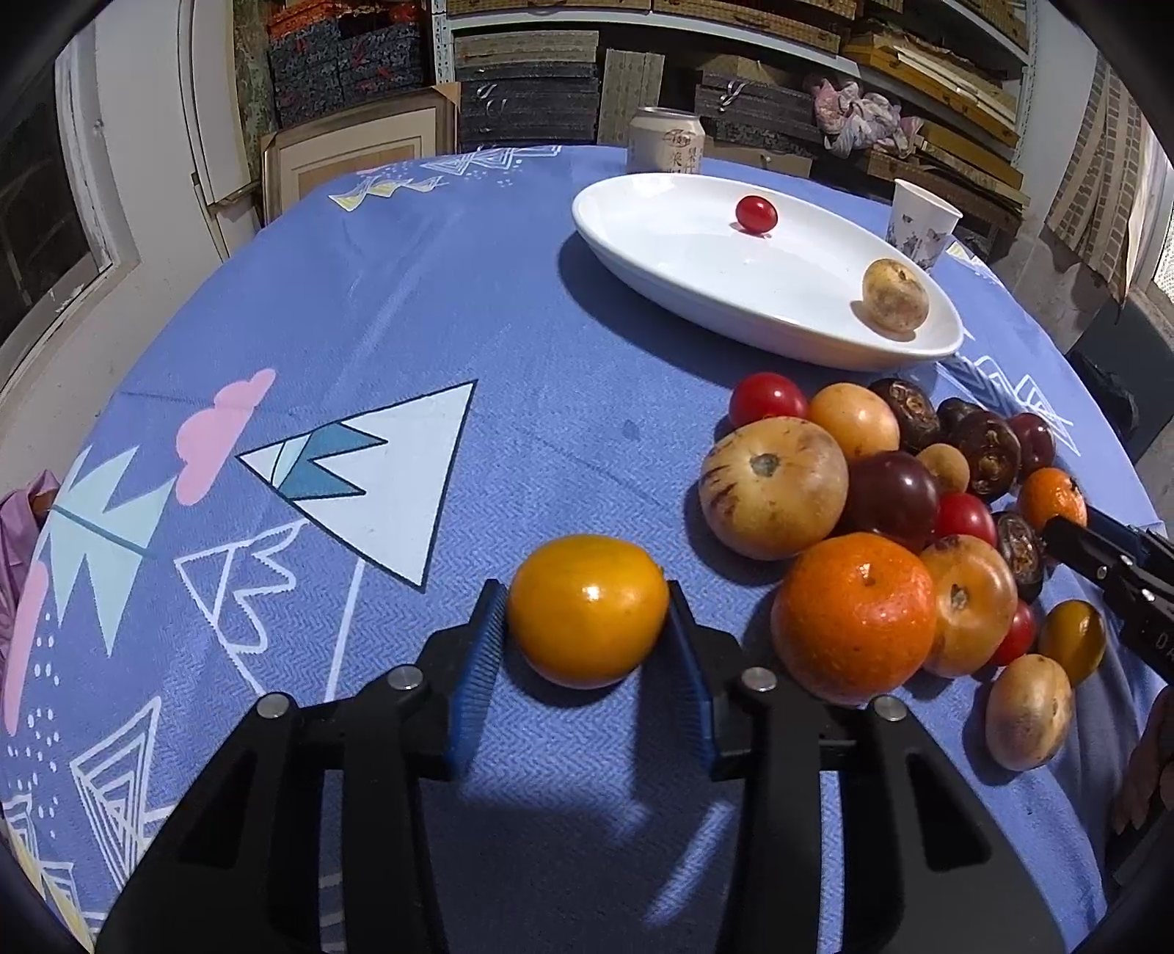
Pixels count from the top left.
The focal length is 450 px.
### With the gripper opened to 2 cm, will the small orange fruit at pixel (588,601) fit between the fingers?
no

### Give me the depth of the small orange fruit at pixel (588,601). Give it in centimetres.
Approximately 9.7 cm.

### how far the mandarin at pixel (853,614) from the blue cloth at pixel (585,833)
Give it in centimetres.
It comes to 8.5 cm.

### Give the depth of the blue cloth relative to the camera. Give it in centimetres.
The blue cloth sits about 8.9 cm away.

